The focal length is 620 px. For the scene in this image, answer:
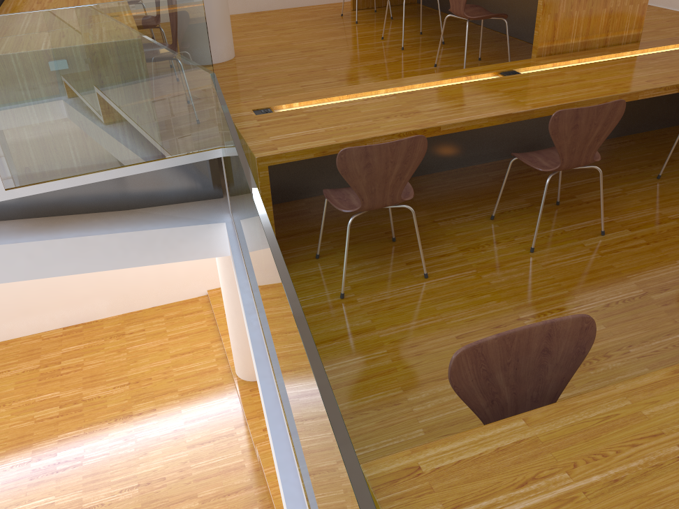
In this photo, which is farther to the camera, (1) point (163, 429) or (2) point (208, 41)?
(1) point (163, 429)

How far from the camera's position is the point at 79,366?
6.95m

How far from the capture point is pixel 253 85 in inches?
168

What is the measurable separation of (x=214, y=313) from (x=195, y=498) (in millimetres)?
2604

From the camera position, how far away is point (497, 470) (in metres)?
1.20

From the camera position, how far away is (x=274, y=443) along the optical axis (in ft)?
7.66

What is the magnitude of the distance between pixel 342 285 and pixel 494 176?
59.1 inches

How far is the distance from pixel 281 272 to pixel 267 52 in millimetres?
3924

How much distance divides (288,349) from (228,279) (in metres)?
4.35

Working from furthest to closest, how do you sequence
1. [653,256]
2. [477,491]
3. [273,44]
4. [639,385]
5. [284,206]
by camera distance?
1. [273,44]
2. [284,206]
3. [653,256]
4. [639,385]
5. [477,491]

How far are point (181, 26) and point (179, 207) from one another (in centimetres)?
105

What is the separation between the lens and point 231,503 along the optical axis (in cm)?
535

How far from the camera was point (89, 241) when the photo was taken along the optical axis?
10.6ft

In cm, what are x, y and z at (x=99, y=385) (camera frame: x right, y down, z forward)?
(-260, 142, 668)

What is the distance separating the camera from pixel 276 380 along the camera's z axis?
7.51ft

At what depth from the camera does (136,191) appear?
3484 millimetres

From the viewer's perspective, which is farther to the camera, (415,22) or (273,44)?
(415,22)

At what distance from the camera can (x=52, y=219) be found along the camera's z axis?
10.9 feet

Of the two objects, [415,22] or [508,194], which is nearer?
[508,194]

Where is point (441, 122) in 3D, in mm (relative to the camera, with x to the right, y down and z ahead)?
(464, -603, 2839)

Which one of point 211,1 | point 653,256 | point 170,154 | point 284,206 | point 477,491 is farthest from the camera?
point 211,1

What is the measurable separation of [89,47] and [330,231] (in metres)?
1.43

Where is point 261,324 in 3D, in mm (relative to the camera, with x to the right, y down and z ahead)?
(-323, 289, 2562)
